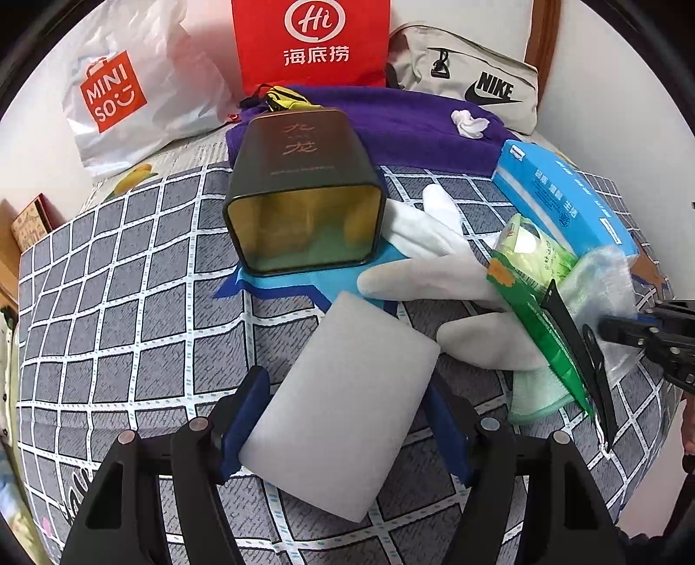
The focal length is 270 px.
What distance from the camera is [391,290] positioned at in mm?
139

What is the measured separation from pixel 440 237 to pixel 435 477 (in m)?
0.127

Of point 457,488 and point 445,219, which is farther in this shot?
point 445,219

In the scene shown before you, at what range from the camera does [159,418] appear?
0.107 m

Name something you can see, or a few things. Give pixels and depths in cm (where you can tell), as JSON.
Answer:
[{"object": "green packet", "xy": [534, 278], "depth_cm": 13.8}, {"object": "checked bedspread", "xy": [130, 313], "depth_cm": 14.1}, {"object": "dark tin", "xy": [304, 196], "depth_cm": 11.6}, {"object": "blue tissue pack", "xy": [565, 200]}, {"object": "white sponge block", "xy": [343, 409], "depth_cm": 8.8}]

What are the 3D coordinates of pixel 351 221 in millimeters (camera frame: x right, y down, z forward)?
(4, -42, 135)

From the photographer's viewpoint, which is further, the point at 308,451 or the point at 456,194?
the point at 456,194

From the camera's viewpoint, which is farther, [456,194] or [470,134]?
[470,134]

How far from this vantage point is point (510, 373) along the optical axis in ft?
0.412

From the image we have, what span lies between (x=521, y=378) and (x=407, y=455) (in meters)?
0.069

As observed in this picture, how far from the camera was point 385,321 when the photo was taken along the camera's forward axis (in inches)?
4.30

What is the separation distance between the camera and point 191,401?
0.374 feet

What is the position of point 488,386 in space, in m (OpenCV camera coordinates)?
(0.078, 0.045, 0.123)

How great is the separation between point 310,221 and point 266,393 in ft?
0.277

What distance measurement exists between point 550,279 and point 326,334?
0.150 metres

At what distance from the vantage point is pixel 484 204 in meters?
0.209

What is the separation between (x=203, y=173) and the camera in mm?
201

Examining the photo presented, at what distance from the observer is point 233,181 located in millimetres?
118
